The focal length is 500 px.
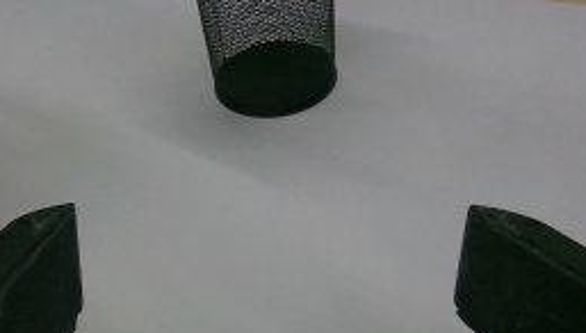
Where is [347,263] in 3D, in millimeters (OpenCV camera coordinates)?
(25, 45, 233)

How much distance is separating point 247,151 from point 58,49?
227 mm

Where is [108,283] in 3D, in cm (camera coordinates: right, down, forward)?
(-9.1, 5.8, 23.2)

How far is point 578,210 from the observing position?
0.812ft

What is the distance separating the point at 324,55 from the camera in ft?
1.022

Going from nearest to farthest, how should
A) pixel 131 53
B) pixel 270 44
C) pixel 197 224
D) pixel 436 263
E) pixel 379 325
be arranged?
1. pixel 379 325
2. pixel 436 263
3. pixel 197 224
4. pixel 270 44
5. pixel 131 53

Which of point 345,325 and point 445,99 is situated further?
point 445,99

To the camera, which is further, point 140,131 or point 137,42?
point 137,42

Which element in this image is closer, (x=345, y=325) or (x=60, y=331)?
(x=60, y=331)

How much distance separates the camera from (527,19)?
0.370 m

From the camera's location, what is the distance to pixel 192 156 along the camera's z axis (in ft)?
0.970

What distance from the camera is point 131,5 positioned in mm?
455

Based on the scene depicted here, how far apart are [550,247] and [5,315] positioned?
0.083m

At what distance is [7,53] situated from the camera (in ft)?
1.352

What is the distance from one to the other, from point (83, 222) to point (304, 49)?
161 millimetres

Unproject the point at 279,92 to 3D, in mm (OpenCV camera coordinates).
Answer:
(-9, -45, 307)

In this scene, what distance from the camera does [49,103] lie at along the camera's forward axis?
0.351 metres

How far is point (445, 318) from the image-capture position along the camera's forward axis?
0.691ft

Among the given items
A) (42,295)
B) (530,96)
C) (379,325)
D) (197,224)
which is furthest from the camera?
(530,96)

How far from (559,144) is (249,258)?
17.3 cm

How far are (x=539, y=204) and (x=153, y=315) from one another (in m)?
0.190

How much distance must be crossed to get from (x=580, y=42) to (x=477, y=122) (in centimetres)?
10.4

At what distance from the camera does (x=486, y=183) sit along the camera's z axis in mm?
264
